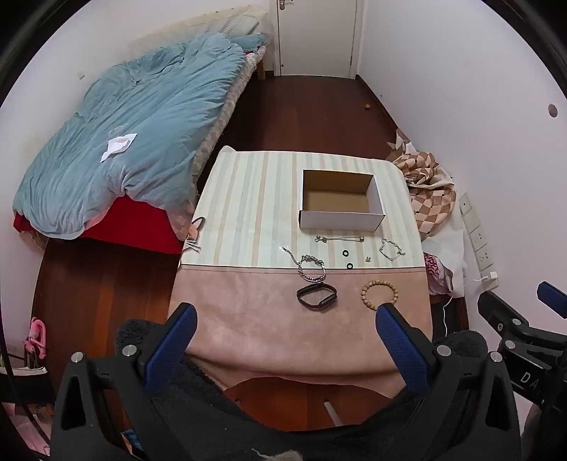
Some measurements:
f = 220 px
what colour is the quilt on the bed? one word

Blue

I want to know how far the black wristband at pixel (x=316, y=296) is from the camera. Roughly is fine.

42 cm

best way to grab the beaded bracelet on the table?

Pinch it gently by one side of the loop and lift slowly so the string isn't strained.

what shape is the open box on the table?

It's a shallow rectangular box.

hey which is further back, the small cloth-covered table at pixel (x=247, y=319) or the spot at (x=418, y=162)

the spot at (x=418, y=162)

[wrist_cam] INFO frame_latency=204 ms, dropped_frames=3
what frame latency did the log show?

204 ms

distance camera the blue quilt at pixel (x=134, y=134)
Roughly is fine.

45 cm

